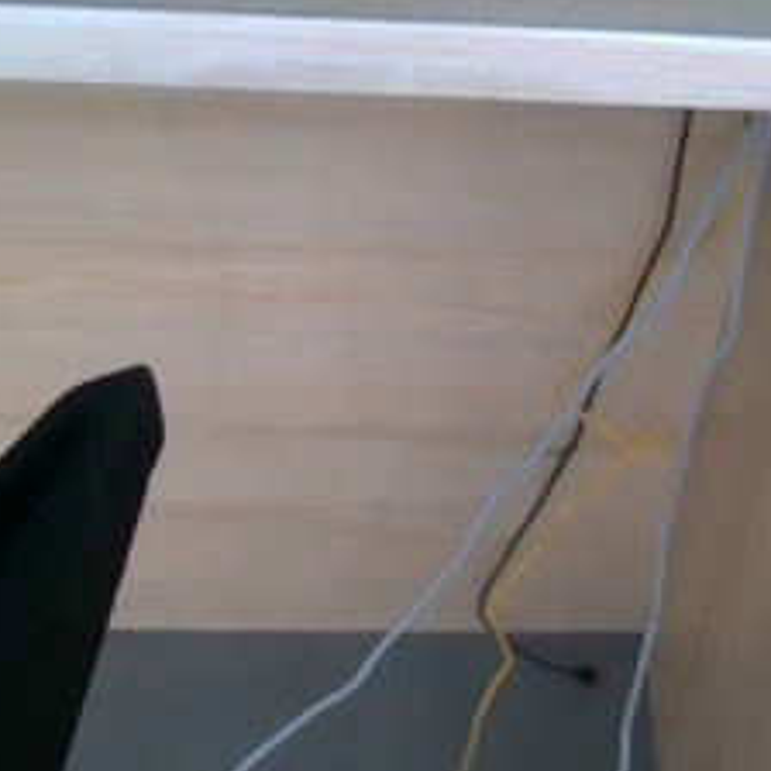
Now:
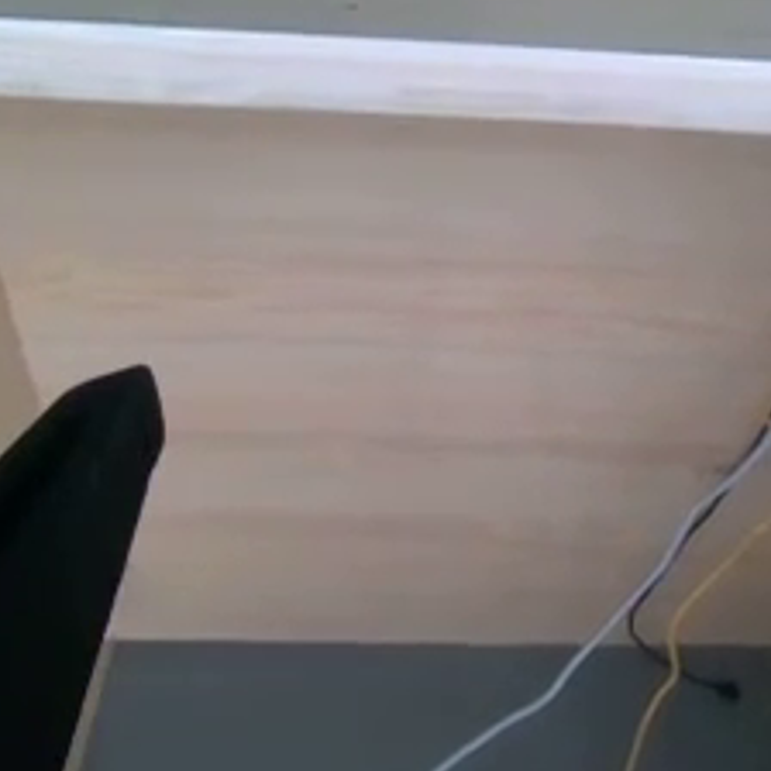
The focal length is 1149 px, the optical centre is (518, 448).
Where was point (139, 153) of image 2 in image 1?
out of view
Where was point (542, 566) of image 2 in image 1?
[384, 551]
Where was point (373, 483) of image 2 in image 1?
[200, 468]
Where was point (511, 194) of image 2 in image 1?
[288, 174]
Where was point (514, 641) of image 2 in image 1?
[370, 628]
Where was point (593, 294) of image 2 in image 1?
[388, 275]
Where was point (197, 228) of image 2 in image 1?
out of view
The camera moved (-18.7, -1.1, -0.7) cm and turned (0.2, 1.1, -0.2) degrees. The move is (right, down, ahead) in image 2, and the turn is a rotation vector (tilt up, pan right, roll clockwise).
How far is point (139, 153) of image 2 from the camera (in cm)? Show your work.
Same point in image 1: out of view, so can't triangulate
Depth ~ 84.5 cm
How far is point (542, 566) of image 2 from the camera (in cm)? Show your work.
Same point in image 1: (384, 551)
Lens distortion: small
Corrected for the turn = (384, 551) rotated by (-0.2, -1.1, 0.2) degrees = (361, 555)
Parallax in x = 361 - 542 = -181 px
Pixels from centre = 361 - 518 = -157 px
Depth = (focal length * move right - pixels from centre * move ahead) / parallax = (1149 * (-18.7) - (-157) * (-0.7)) / (-181) = (-21486.3 - 109.9) / (-181) = -21596.2 / (-181) = 119.3 cm
